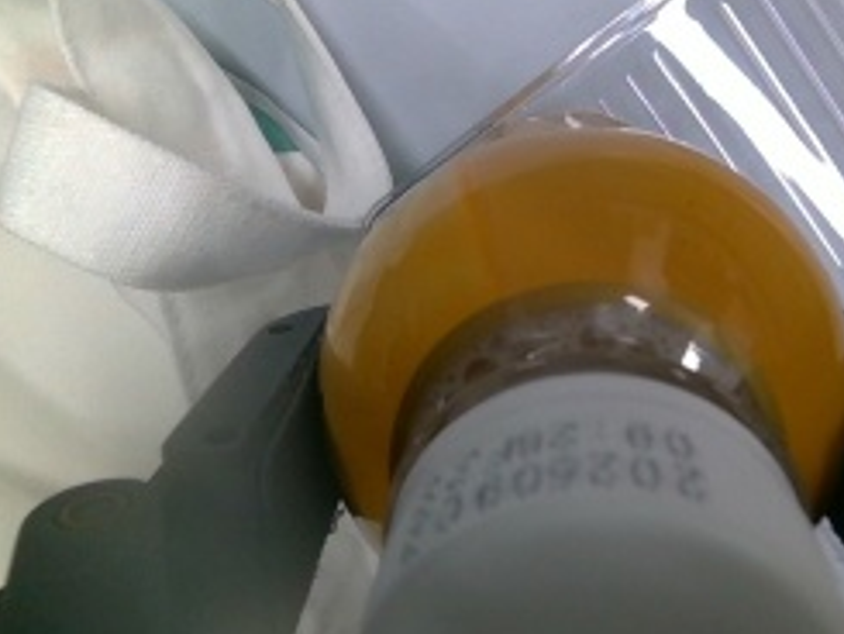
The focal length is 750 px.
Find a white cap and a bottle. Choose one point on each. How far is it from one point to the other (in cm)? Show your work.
White cap: pixel (608, 590), depth ≈ 5.2 cm
Bottle: pixel (587, 353), depth ≈ 7.0 cm
Gap in the image plane ≈ 1.6 cm
Depth gap = 7.0 - 5.2 = 1.8 cm
Straight-line distance = √(gap in the image plane² + depth gap²) = √(1.6² + 1.8²) = 2.4 cm
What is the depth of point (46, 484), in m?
0.26
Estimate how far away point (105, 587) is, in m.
0.06
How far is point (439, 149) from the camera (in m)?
0.23
